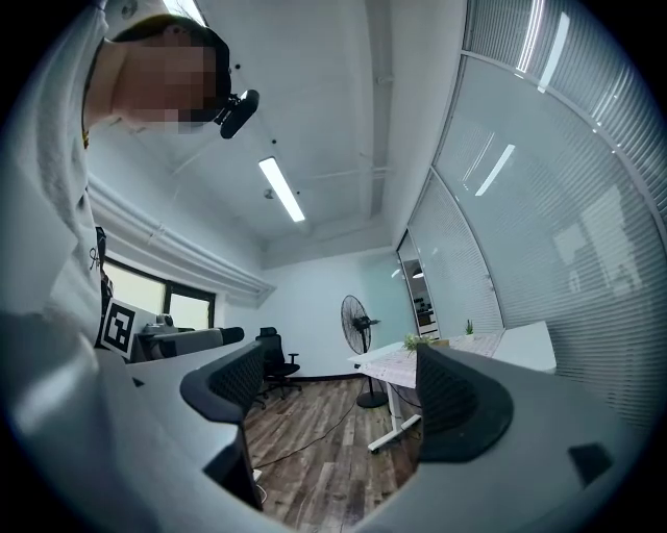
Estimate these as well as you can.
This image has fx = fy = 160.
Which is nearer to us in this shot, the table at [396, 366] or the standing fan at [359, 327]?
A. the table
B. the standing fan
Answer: A
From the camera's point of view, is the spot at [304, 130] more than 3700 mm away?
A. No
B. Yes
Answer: A
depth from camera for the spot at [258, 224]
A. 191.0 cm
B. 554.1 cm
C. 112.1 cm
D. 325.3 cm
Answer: D
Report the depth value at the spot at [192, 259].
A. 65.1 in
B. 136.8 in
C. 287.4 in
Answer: A
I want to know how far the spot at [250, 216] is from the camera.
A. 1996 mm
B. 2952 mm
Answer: B
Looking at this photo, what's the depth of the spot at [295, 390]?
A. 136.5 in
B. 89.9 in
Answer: B
